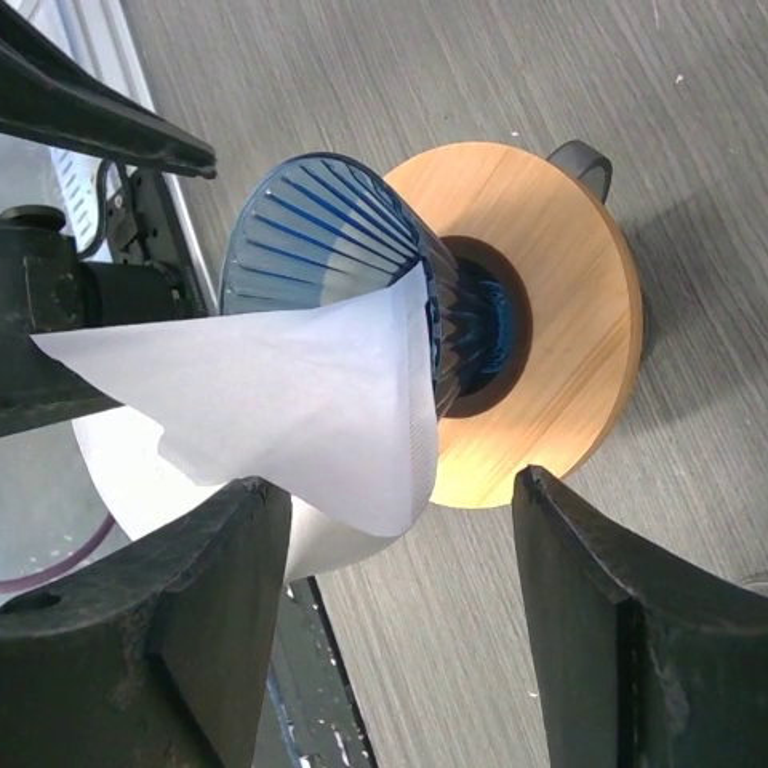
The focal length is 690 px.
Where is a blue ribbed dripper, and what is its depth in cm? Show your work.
Pixel: (330, 239)
Opposite edges: (240, 214), (512, 342)
Size in pixels = √((512 - 240)² + (342 - 214)²) = 301 px
Actual size ≈ 9.2 cm
Distance = focal length · actual size / size in pixels = 690 · 9.2 / 301 = 21.1 cm
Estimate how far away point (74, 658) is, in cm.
5.4
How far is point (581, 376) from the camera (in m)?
0.204
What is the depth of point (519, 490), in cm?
13.4
